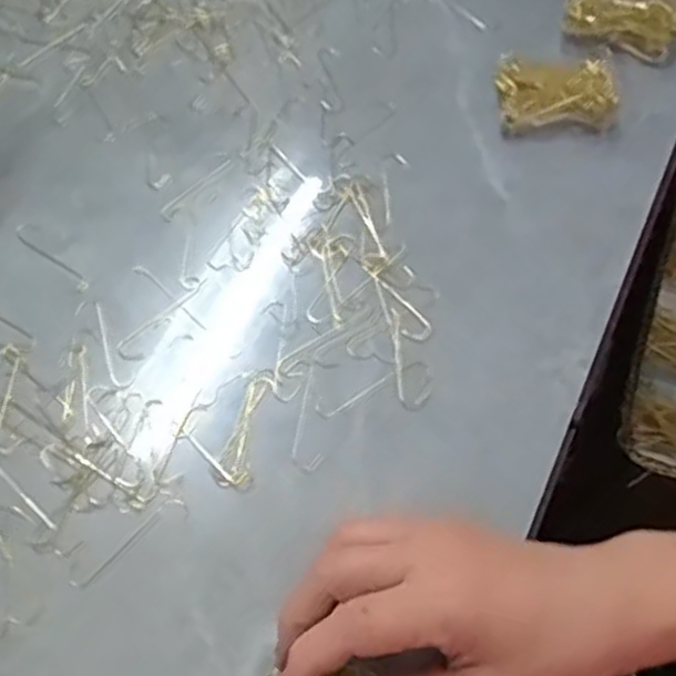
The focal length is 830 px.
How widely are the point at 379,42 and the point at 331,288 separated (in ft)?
0.727

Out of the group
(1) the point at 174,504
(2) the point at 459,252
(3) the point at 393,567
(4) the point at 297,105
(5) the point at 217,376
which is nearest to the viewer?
(3) the point at 393,567

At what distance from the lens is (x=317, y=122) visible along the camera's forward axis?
55.3 cm

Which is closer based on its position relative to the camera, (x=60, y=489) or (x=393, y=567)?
(x=393, y=567)

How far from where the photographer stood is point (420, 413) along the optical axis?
0.428 m

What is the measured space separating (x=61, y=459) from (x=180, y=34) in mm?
339

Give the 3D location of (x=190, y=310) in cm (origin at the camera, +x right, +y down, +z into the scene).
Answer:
(-8.4, -1.5, 46.5)

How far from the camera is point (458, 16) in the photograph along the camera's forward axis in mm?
618

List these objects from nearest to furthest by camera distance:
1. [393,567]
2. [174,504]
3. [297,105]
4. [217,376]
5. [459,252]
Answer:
[393,567] → [174,504] → [217,376] → [459,252] → [297,105]

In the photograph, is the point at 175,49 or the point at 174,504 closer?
the point at 174,504

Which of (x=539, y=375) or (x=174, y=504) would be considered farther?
(x=539, y=375)

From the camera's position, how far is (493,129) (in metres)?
0.540

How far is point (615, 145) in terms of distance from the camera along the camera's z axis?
53.5cm

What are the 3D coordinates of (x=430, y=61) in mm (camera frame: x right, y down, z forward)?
(64, -192, 595)

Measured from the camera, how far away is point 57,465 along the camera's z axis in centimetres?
41.0

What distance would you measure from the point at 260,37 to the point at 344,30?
0.193 ft

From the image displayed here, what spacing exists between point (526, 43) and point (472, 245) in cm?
18.8

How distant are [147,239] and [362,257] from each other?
0.129 m

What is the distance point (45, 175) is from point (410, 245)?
23.8 centimetres

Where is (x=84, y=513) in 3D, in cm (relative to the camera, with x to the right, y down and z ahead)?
(-12.4, 8.6, 39.6)

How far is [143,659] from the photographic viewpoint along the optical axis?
0.358 meters

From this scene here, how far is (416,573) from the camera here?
0.312 m

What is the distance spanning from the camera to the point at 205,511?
1.296 ft
